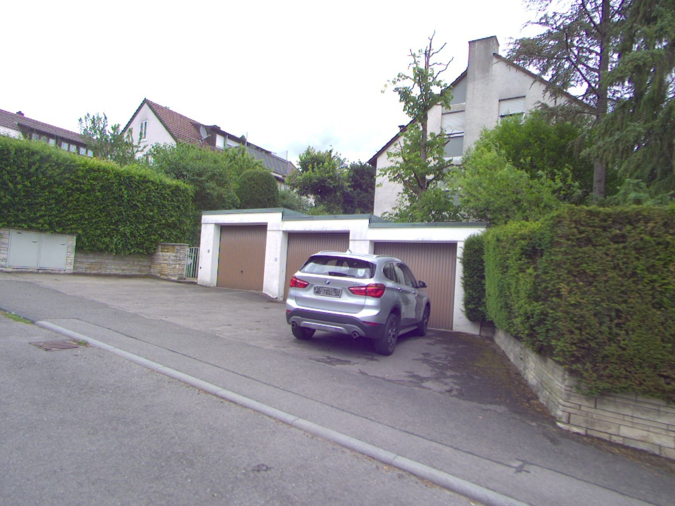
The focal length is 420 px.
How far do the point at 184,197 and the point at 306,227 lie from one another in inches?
281

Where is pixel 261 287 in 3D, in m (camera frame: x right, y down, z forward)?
(-2.48, 1.10, 13.83)

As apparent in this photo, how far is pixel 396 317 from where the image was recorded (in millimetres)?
6903

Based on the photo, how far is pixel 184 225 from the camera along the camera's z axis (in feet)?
56.9

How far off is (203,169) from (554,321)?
649 inches

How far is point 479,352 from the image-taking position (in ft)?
25.3

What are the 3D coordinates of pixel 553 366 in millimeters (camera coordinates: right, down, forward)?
(2584, 1302, 4830)

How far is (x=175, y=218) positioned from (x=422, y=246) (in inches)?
421

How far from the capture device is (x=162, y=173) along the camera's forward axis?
18.1m

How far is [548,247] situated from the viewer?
14.9ft

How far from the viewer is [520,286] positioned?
5.48 meters

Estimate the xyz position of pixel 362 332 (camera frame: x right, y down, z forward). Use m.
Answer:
(0.38, 1.16, 6.26)

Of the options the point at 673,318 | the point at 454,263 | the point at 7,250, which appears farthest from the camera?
the point at 7,250

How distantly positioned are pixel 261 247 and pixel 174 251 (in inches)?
158

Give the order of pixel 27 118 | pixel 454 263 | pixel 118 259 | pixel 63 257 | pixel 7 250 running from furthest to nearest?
pixel 27 118 > pixel 118 259 > pixel 63 257 > pixel 7 250 > pixel 454 263

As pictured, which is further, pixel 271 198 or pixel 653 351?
pixel 271 198

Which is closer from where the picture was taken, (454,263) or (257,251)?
(454,263)

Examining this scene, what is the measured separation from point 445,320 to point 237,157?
64.3 feet

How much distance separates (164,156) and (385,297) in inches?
609

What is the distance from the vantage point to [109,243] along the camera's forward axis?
14.9 metres

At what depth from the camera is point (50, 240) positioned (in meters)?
13.3

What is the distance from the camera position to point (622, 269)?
13.4ft

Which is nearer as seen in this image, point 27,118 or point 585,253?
point 585,253
